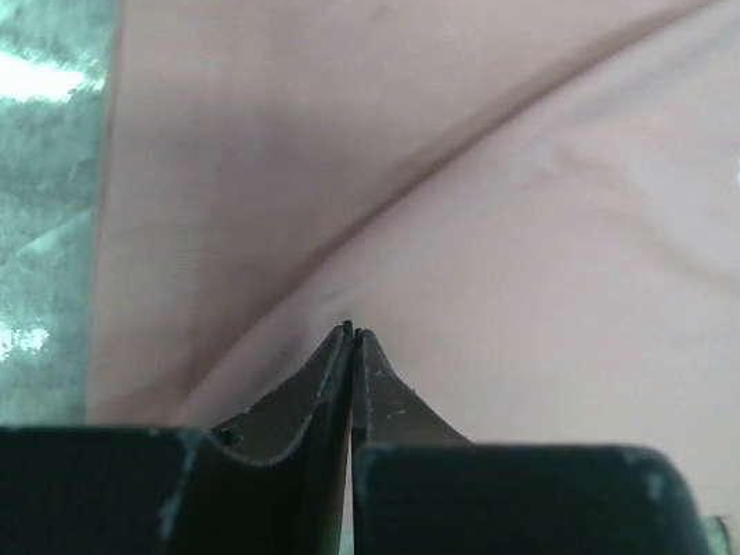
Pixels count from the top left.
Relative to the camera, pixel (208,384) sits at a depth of 156 millimeters.
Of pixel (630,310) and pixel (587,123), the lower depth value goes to pixel (587,123).
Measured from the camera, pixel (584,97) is 193 millimeters away.
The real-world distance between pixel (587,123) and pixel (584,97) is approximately 10 millimeters.
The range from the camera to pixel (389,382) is 102 millimeters.
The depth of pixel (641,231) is 224 millimeters.
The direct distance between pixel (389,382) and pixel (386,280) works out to 79 millimeters.
